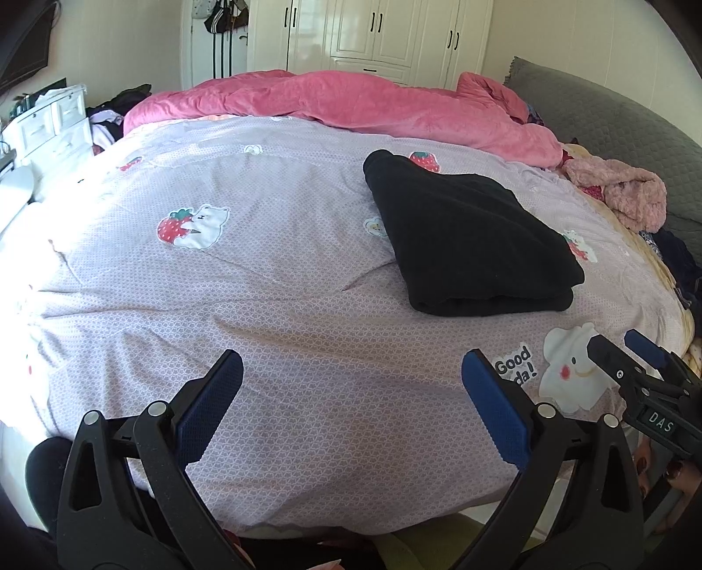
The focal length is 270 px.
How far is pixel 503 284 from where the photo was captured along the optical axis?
0.654 feet

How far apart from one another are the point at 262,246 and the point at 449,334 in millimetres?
190

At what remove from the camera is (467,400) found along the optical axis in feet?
0.53

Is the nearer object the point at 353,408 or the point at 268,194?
the point at 353,408

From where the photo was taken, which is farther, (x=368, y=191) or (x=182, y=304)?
(x=368, y=191)

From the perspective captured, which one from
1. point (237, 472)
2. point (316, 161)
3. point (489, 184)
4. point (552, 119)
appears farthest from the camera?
point (552, 119)

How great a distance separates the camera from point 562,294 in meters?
0.23

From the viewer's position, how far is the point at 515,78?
1.36m

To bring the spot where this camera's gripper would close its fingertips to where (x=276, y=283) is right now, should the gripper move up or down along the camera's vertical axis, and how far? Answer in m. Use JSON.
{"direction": "up", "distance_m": 0.032}

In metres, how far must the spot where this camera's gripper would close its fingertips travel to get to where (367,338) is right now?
0.06

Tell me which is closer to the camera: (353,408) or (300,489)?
(300,489)

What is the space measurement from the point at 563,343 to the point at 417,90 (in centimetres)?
63.9

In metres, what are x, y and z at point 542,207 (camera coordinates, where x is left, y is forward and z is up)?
(-0.376, 0.418, 0.142)

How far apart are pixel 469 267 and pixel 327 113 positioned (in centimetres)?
54.0

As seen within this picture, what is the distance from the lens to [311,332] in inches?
7.52

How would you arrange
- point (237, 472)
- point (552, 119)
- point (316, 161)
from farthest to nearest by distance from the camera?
point (552, 119) > point (316, 161) > point (237, 472)

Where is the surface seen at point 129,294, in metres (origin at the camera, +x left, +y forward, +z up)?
(0.199, 0.183, -0.013)

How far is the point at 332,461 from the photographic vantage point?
13.4 centimetres

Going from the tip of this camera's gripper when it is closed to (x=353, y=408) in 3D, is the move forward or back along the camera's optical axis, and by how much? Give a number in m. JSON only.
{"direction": "forward", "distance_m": 0.026}

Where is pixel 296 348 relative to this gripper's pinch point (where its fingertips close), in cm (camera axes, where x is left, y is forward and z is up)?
(3.6, 4.7, -1.2)

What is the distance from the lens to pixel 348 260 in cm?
26.1

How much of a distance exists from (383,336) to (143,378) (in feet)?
0.59

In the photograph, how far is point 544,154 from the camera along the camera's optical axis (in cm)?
59.9

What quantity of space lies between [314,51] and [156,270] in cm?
270.3

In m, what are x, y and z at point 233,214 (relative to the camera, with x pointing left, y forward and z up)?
(0.137, 0.290, 0.076)

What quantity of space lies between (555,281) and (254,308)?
270 millimetres

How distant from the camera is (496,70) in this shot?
196.1cm
